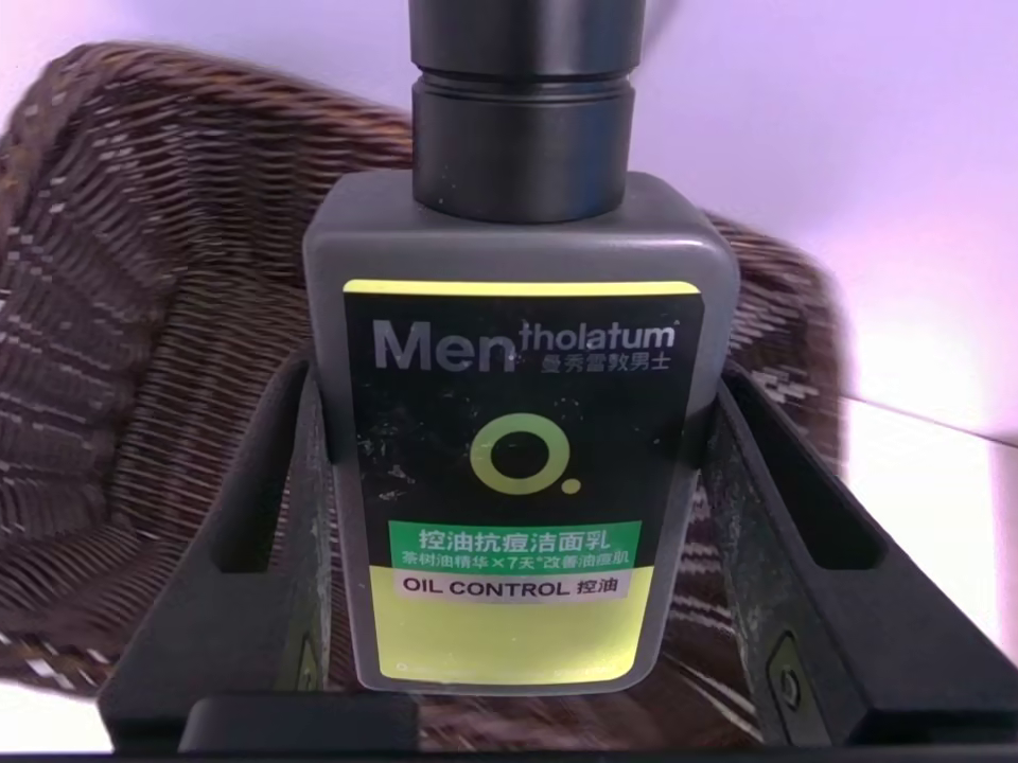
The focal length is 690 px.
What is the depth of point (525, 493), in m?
0.121
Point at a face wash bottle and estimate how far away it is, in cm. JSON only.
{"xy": [522, 425], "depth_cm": 11.5}
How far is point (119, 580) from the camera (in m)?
0.232
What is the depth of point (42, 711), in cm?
25.8
